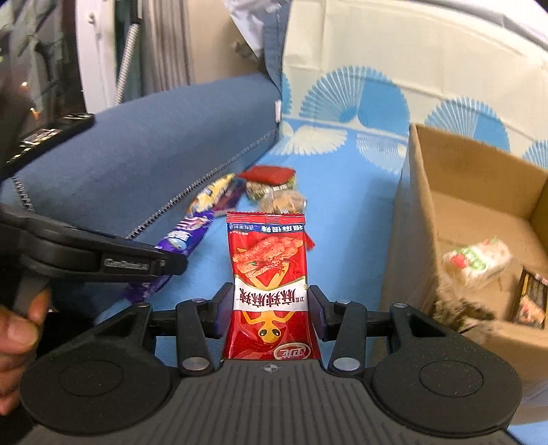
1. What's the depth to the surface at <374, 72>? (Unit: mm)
495
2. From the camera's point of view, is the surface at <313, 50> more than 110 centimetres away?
no
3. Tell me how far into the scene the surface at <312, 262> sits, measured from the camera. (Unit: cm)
29
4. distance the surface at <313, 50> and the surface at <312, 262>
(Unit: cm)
54
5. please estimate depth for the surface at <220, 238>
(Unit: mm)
323
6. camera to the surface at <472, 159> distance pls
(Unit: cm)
29
